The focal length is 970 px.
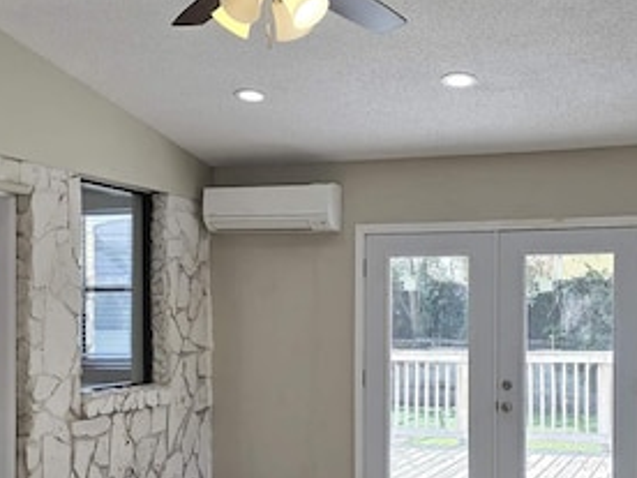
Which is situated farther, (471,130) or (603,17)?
(471,130)

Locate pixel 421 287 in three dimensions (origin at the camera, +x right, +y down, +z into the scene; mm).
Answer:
(685, 327, 6426)

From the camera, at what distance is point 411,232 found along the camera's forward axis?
21.2 ft

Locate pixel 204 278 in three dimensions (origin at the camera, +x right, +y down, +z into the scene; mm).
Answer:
(-809, 286, 6907)

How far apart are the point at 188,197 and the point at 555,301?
2.56m

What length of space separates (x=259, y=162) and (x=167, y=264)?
100 centimetres

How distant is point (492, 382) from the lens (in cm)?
613

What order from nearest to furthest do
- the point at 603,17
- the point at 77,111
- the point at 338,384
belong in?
the point at 603,17, the point at 77,111, the point at 338,384

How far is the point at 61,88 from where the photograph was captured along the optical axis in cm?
548

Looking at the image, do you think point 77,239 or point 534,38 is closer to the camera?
point 534,38

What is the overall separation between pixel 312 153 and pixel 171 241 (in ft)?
3.62

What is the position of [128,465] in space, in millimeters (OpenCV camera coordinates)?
(-1188, 1411, 5948)

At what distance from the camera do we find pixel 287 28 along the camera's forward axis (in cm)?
305

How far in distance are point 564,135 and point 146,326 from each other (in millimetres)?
2955

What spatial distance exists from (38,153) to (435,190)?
253cm

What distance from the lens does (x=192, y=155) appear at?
678 centimetres

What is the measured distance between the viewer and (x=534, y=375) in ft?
19.8

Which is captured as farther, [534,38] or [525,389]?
[525,389]

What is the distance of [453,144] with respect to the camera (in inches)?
243

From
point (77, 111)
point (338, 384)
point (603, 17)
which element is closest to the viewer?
point (603, 17)

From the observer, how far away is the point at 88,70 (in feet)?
17.9

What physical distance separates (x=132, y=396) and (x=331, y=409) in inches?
55.0

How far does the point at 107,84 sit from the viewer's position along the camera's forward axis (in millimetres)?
5631
